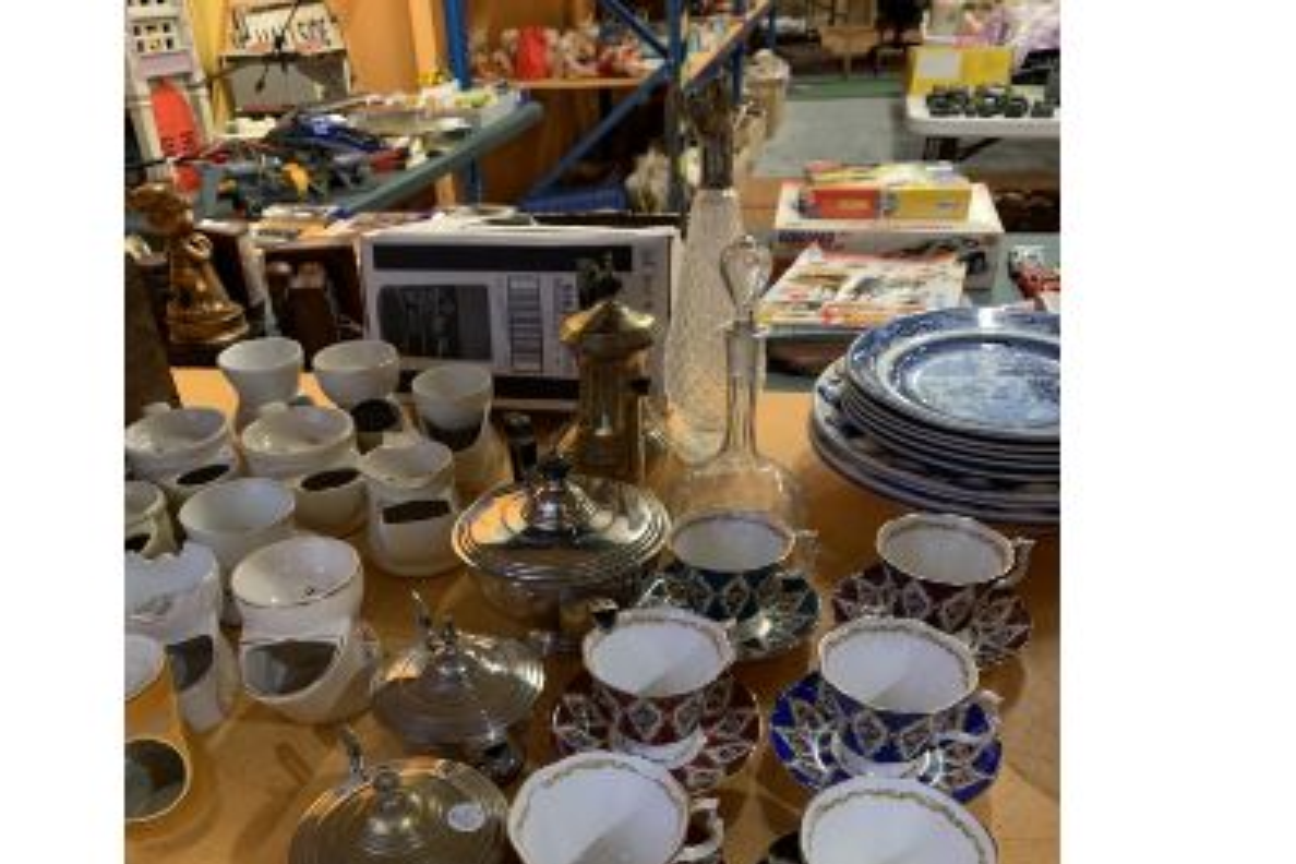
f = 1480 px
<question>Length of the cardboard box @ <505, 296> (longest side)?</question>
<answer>9.8 inches</answer>
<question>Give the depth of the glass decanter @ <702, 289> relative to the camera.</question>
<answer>44.7 inches</answer>
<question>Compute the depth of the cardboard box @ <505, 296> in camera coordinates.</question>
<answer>47.2 inches</answer>
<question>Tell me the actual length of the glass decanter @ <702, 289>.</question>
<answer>11.8 inches</answer>
